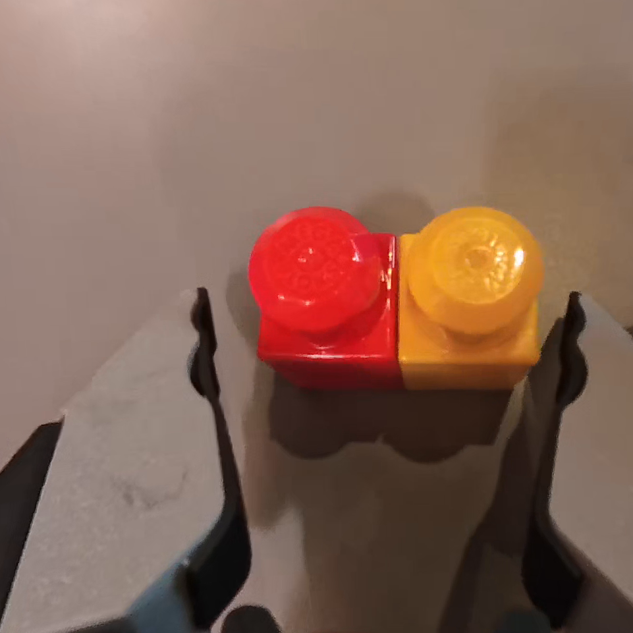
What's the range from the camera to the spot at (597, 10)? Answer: Roughly 0.175 meters.
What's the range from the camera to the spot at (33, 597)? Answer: Roughly 0.067 meters.
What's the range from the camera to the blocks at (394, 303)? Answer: Roughly 0.115 meters.
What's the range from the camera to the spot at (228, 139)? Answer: Roughly 0.188 meters.
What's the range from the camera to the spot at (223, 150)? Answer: Roughly 0.187 meters.
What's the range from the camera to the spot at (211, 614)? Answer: Roughly 0.074 meters.
